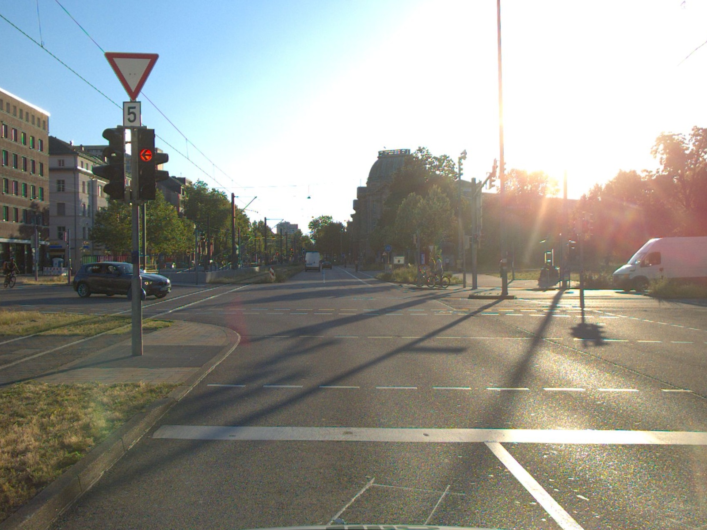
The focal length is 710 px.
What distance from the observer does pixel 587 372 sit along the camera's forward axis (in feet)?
33.5

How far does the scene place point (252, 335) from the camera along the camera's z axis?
1492 centimetres

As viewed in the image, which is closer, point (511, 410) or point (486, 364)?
point (511, 410)

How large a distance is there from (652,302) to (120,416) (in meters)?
24.0

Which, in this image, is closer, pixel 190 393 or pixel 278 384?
pixel 190 393

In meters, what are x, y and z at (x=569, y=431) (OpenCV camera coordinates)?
(2.05, 1.51, 6.81)

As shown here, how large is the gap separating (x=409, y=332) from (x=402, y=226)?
57281mm

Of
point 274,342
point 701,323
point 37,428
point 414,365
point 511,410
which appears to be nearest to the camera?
point 37,428

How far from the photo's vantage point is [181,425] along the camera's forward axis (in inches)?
259

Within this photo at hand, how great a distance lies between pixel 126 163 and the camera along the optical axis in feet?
36.2

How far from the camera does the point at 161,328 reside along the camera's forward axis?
16040 mm

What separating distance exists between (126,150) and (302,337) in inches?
208

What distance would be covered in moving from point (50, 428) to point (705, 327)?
1658cm

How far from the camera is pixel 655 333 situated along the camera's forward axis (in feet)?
53.9

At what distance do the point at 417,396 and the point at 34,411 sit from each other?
4090mm

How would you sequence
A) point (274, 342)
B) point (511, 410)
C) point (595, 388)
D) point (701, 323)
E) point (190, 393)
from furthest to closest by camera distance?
point (701, 323) → point (274, 342) → point (595, 388) → point (190, 393) → point (511, 410)

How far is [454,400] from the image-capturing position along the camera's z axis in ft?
26.4

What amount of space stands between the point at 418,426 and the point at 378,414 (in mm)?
709

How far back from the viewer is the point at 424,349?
1274 centimetres

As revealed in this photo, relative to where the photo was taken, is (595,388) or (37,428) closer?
(37,428)

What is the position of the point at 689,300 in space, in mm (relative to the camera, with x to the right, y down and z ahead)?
(12790, 1306, 27366)

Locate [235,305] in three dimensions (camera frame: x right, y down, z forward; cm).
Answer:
(-403, 133, 2435)

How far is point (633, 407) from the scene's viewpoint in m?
7.82
